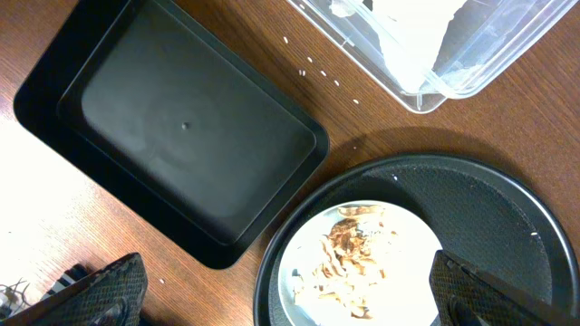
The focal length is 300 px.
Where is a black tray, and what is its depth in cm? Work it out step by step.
Pixel: (143, 100)
Edges: (58, 34), (283, 206)
Apparent size = sqrt((283 - 58)^2 + (206 - 34)^2) = 283 px
Real size: about 28.0 cm
Distance = focal length * real size / apparent size = 300 * 28.0 / 283 = 29.7 cm
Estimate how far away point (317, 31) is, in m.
0.312
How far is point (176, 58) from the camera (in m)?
0.316
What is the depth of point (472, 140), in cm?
32.5
